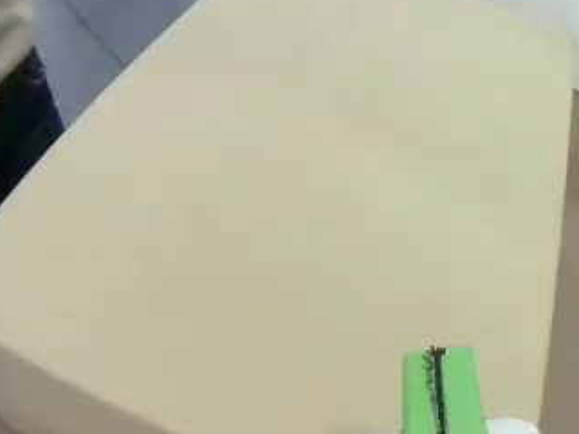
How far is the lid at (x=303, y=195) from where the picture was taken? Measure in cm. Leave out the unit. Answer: 25.9
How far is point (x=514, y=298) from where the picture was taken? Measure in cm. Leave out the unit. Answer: 24.6
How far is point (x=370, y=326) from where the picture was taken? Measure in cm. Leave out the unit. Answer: 22.6
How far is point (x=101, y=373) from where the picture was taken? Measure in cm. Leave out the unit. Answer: 19.6
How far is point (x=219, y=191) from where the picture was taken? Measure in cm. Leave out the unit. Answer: 25.1
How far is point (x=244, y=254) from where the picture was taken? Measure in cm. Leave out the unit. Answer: 23.5
